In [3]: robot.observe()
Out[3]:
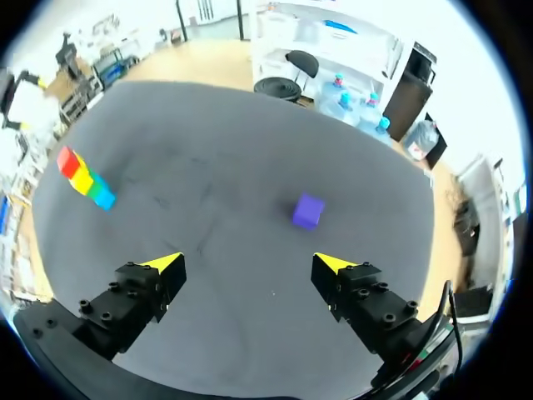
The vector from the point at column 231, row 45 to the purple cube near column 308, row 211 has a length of 328.5 cm.
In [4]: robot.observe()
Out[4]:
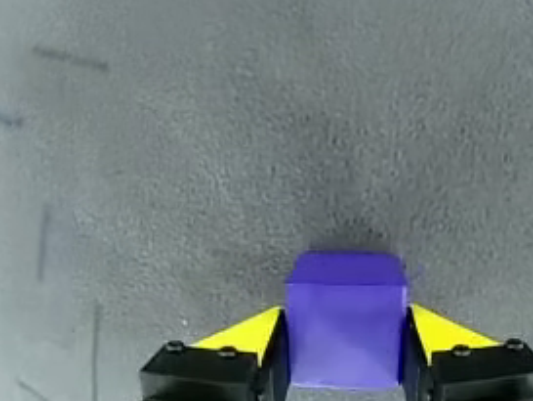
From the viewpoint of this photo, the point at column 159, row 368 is 8.0 cm away.
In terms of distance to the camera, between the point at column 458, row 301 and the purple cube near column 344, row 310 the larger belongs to the point at column 458, row 301.
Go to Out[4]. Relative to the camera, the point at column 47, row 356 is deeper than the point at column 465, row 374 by 10.3 cm.
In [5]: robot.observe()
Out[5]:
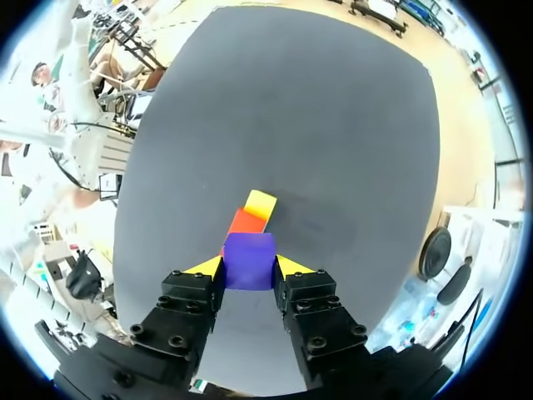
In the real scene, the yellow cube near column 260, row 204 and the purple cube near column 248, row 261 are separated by 10.7 cm, point to point.
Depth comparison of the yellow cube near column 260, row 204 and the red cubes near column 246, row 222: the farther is the yellow cube.
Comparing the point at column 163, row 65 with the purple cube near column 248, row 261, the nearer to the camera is the purple cube near column 248, row 261.
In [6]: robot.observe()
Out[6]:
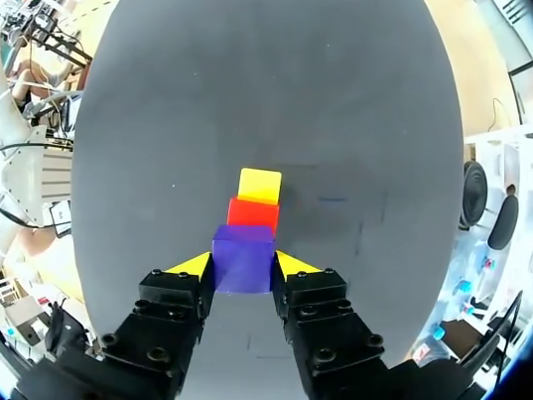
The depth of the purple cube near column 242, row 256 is 9.4 cm.
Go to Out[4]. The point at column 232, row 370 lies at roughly 7.9 cm from the camera.
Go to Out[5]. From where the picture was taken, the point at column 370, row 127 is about 24.9 cm away.
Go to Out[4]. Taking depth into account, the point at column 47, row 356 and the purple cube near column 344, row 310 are 15.8 cm apart.
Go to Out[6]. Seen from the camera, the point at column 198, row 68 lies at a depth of 22.7 cm.
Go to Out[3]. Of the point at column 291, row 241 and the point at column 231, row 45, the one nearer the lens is the point at column 291, row 241.
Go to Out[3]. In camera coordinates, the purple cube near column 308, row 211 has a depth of 19.7 cm.
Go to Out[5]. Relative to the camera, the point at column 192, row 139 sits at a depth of 30.2 cm.
